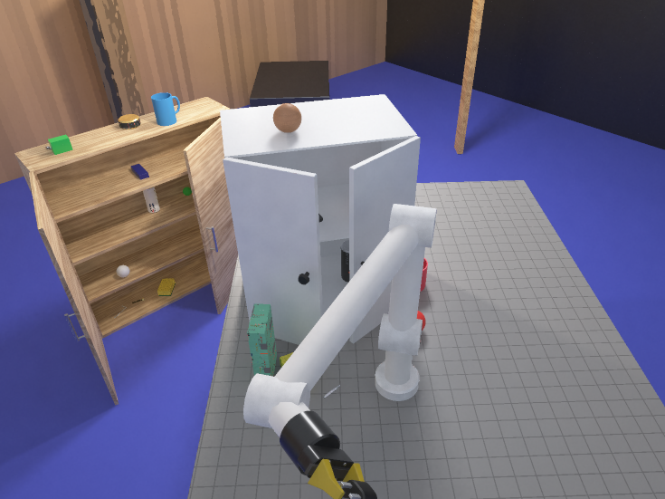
sensor-to-charger located at x=358, y=498 distance	0.70 m
the ball located at x=287, y=118–the charger located at x=358, y=498 distance	0.80 m
point x=136, y=214 vs the ball located at x=287, y=118 nearer camera	The ball located at x=287, y=118
the box located at x=262, y=340 distance from viewpoint	1.20 m
